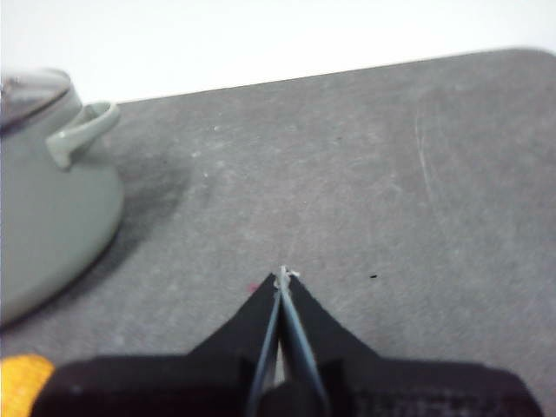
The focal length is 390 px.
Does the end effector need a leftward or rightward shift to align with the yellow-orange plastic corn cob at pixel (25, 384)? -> left
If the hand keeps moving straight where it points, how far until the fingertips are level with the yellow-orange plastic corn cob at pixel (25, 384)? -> roughly 1.7 in
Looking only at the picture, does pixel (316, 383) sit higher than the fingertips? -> no
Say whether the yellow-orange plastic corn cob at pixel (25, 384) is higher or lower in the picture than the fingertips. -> lower
